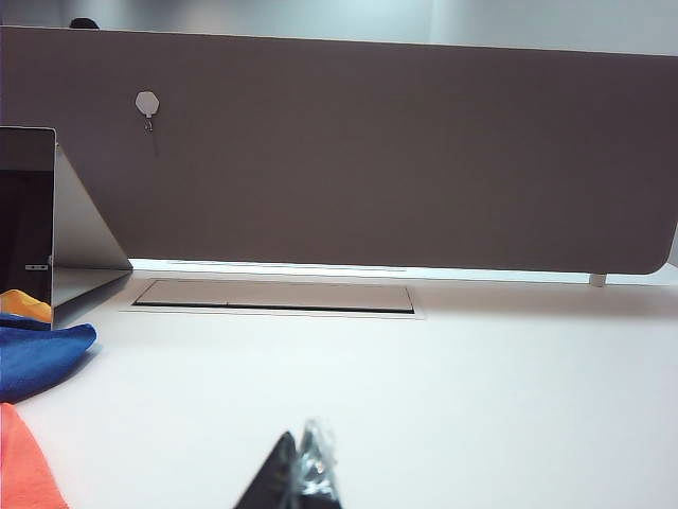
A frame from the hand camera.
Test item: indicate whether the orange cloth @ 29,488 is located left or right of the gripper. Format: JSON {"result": "left"}
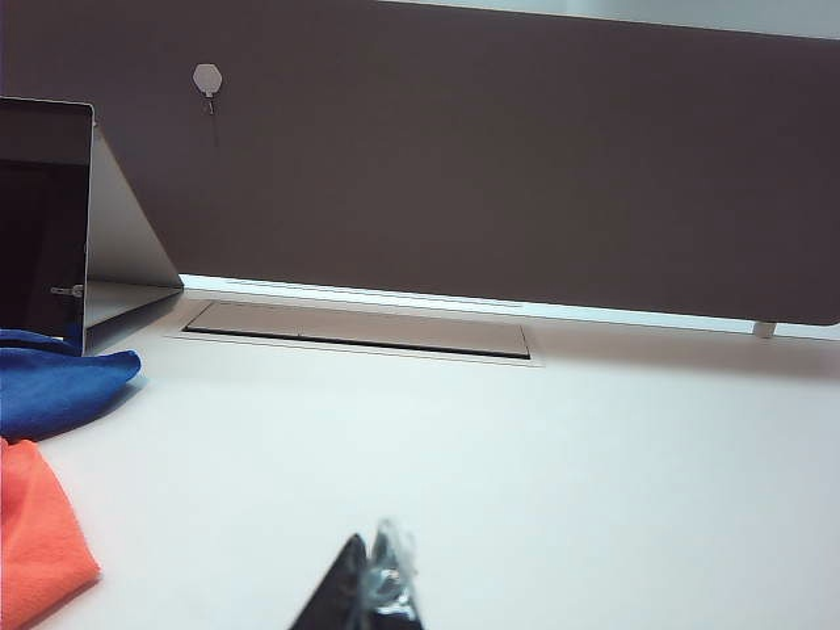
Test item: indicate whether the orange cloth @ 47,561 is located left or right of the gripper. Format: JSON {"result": "left"}
